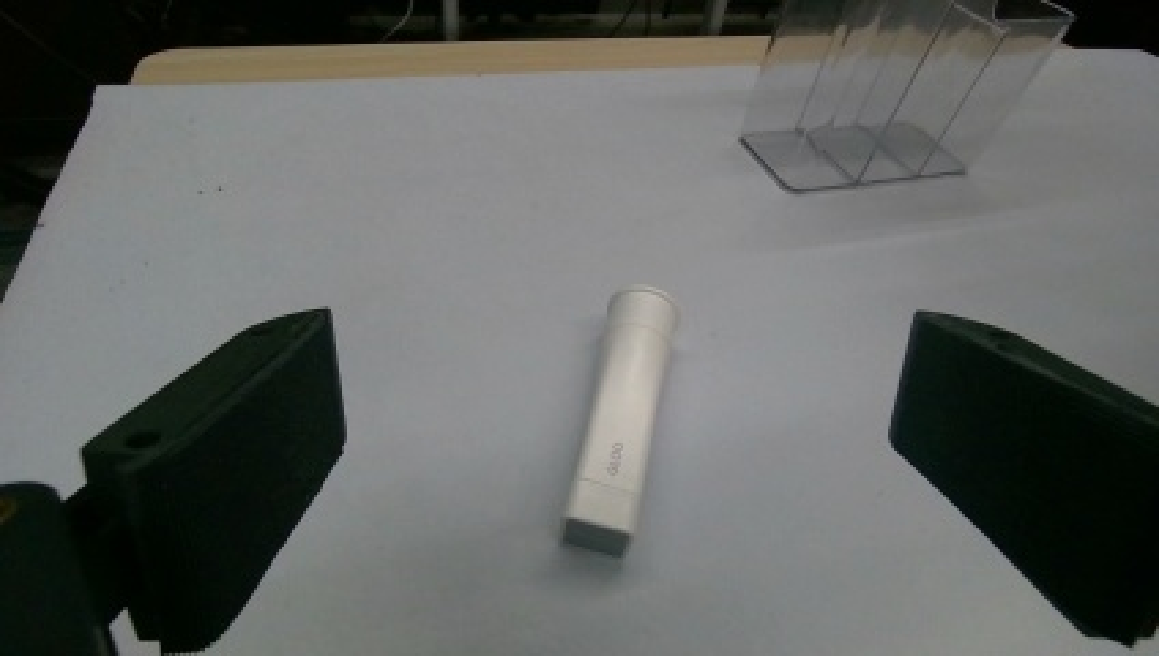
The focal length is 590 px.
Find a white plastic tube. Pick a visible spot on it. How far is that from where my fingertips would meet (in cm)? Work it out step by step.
Where the fingertips would meet: pixel (633, 362), depth ≈ 11.2 cm
White plastic tube: pixel (621, 411), depth ≈ 17.7 cm
Forward = object depth - fingertip depth = 17.7 - 11.2 = 6.5 cm
Right of the fingertips ≈ 0.3 cm
Down from the fingertips ≈ 1.9 cm
Distance = √(forward² + right² + down²) = √(6.5² + 0.3² + 1.9²) = 6.8 cm
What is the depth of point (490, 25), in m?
1.870
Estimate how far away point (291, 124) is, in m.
0.296
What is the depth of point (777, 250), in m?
0.273
